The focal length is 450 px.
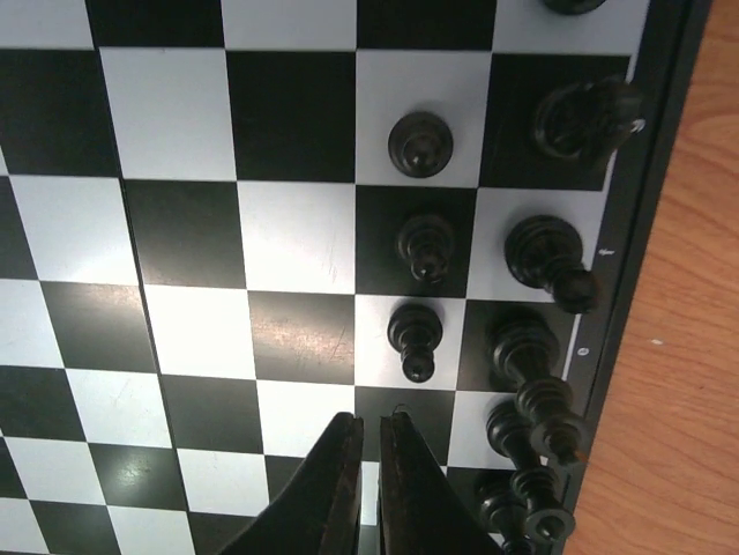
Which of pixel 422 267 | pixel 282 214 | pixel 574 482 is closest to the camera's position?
pixel 422 267

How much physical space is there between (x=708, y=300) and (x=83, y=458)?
22.2 cm

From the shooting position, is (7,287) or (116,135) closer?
(116,135)

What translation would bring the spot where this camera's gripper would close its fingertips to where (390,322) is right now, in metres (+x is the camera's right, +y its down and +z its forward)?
(0.005, -0.021, 0.035)

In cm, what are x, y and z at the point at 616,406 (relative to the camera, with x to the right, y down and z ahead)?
(8.8, 4.6, 16.0)

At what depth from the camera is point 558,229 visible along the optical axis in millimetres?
112

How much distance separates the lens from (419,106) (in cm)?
11.0

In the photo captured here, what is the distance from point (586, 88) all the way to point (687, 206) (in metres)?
0.065

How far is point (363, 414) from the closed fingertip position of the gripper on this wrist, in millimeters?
53

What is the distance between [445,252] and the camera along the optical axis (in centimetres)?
11.5

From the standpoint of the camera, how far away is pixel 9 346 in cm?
14.7

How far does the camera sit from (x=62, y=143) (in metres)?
0.119

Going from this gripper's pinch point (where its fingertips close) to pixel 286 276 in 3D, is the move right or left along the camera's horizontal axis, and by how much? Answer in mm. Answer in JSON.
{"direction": "left", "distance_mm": 25}

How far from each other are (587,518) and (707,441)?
0.055m

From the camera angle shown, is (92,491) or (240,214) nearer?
(240,214)

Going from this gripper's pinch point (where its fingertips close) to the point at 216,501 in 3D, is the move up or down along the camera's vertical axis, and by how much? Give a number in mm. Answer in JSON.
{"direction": "down", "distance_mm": 50}

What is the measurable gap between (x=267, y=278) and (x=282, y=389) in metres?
0.039

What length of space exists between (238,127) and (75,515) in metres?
0.168

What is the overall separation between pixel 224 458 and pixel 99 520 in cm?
6.7

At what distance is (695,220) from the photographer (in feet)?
0.435

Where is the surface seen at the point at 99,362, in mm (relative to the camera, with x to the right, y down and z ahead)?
(-88, 28, 146)

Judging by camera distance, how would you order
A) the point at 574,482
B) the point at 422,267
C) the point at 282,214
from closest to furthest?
the point at 422,267
the point at 282,214
the point at 574,482

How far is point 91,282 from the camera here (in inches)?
5.32

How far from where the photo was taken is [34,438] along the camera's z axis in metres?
0.162

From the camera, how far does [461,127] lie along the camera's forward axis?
0.111 m

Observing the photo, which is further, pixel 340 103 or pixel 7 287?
pixel 7 287

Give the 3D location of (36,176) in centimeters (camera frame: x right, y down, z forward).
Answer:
(-9.2, -2.8, 12.3)
